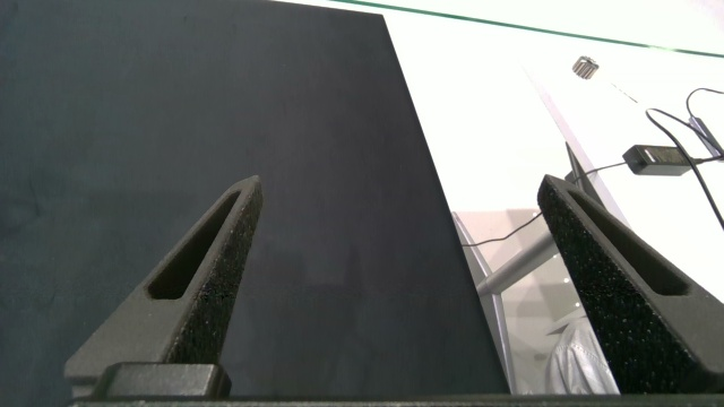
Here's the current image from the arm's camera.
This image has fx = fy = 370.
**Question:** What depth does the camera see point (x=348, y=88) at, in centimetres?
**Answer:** 59.4

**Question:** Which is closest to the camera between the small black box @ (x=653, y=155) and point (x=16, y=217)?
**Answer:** point (x=16, y=217)

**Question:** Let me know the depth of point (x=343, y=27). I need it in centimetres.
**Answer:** 68.6

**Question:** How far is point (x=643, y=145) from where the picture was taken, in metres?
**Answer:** 0.674

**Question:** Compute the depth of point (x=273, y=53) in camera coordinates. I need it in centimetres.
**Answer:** 60.2

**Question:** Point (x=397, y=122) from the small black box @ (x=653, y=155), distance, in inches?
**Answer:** 18.9

